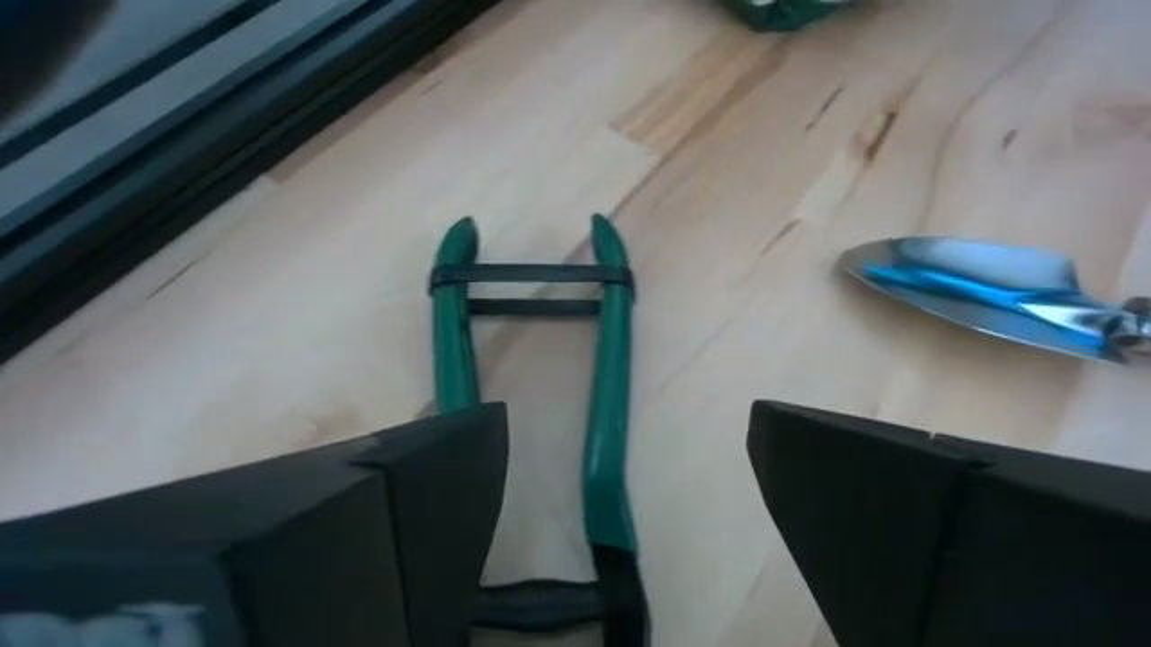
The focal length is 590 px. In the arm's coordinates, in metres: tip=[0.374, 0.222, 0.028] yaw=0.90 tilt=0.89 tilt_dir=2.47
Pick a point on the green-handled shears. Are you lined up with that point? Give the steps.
Green-handled shears: at (610, 387)
Spot straight below the gripper: (624, 469)
Offset right in the picture ≈ -0.003 m
Offset up in the picture ≈ 0.018 m
Picture right, in the arm's axes = (cos(yaw), sin(yaw)) = (cos(0.90), sin(0.90)) = (0.622, 0.783)
Picture up, in the arm's axes = (-sin(yaw), cos(yaw)) = (-0.783, 0.622)
Move = offset right × picture right + offset up × picture up = -0.003 × (0.622, 0.783) + 0.018 × (-0.783, 0.622) = (-0.016, 0.009) m
Target = tip + move = (0.374, 0.222) + (-0.016, 0.009) = (0.358, 0.231) m
Length of the move = √((-0.016)² + 0.009²) = 0.018 m
Lined up (within 0.02 m)? 0.018 < 0.02, so yes
